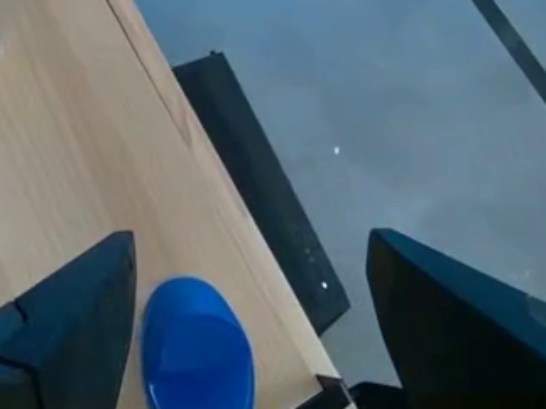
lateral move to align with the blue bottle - 1.4 cm to the left
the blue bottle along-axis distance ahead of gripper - 5.9 cm
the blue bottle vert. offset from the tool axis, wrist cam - 7.9 cm down
